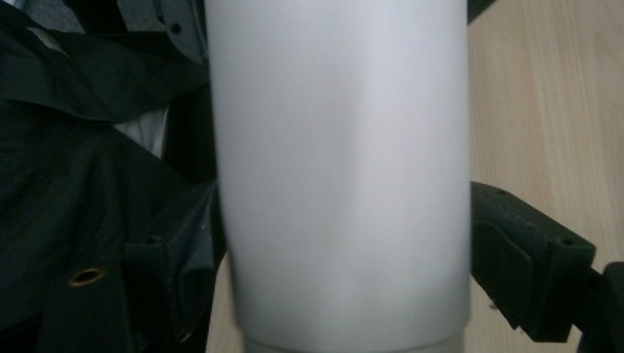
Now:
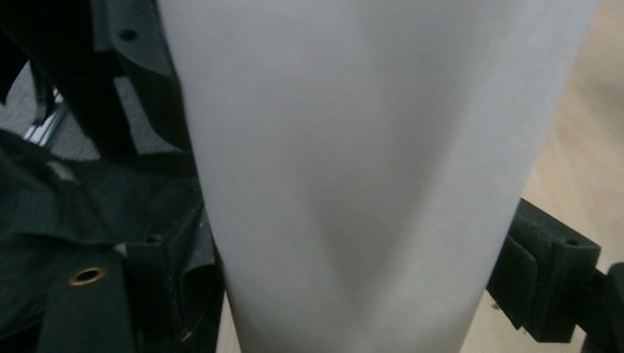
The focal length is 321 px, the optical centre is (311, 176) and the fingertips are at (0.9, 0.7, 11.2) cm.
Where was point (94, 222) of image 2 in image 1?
[90, 99]
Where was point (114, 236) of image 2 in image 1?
[113, 115]
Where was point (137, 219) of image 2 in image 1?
[136, 100]
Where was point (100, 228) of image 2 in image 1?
[98, 107]
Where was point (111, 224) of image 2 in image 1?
[107, 103]
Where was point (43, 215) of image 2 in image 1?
[34, 83]
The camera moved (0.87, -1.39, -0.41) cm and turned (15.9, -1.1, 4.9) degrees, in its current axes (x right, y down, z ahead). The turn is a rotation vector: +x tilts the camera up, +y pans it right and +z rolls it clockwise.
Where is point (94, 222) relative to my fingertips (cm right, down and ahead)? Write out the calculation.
Same point in image 1: (90, 99)
Lens distortion: small, but the shift is too small to rely on once the turn is undone
Estimated depth ≈ 27.7 cm
Right of the camera ≈ -18.9 cm
Down from the camera ≈ 4.1 cm
From the fingertips = (right, down, depth) − fingertips = (-18.9, 4.1, 27.7) − (0.9, 0.7, 11.2) = (-19.8, 3.4, 16.5) cm
Between the fingers? no
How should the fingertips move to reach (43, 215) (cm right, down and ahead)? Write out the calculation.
Same point in image 1: (34, 83)
Lens distortion: small, but the shift is too small to rely on once the turn is undone
Estimated depth ≈ 25.2 cm
Right of the camera ≈ -21.3 cm
Down from the camera ≈ 3.1 cm
From the fingertips = (right, down, depth) − fingertips = (-21.3, 3.1, 25.2) − (0.9, 0.7, 11.2) = (-22.2, 2.4, 14.0) cm
Between the fingers? no
